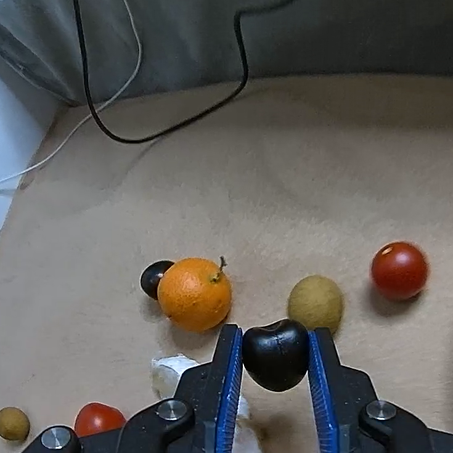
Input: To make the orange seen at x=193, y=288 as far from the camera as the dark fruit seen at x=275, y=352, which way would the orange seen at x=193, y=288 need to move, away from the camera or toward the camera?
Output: toward the camera
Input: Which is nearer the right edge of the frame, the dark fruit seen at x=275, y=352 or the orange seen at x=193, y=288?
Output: the dark fruit
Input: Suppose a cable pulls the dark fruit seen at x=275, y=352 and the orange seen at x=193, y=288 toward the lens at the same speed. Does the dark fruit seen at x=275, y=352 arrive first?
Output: yes
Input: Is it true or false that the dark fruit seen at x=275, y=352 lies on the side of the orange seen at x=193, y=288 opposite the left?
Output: true
